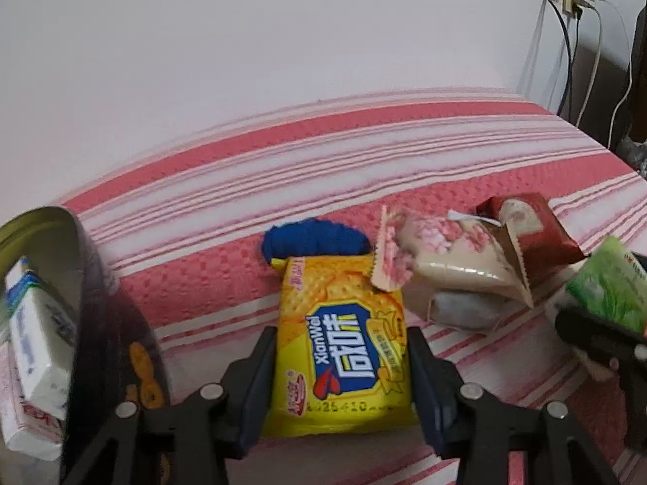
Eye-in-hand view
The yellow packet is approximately 43 millimeters in width.
